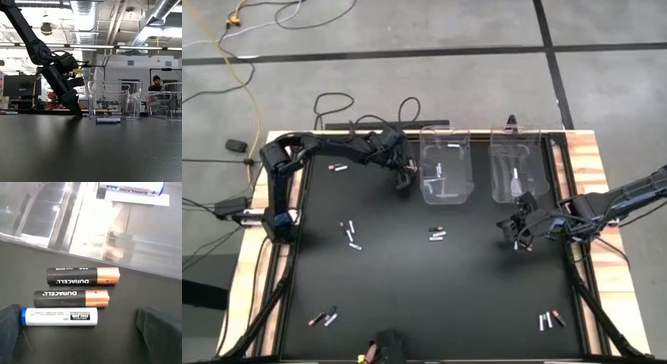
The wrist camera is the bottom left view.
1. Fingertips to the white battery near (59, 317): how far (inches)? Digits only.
0.6
